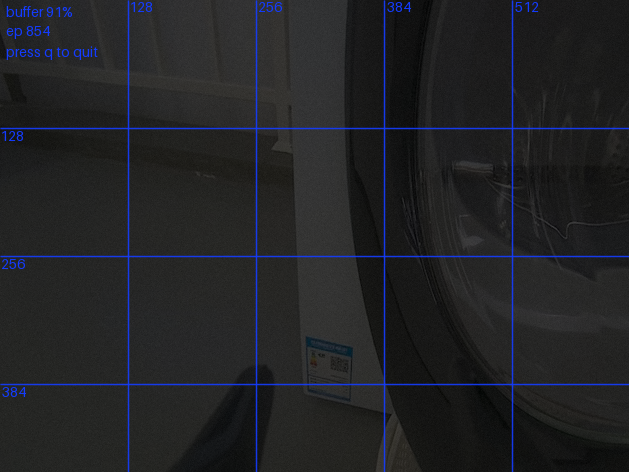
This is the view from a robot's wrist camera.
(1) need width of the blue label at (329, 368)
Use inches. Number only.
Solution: 2.5
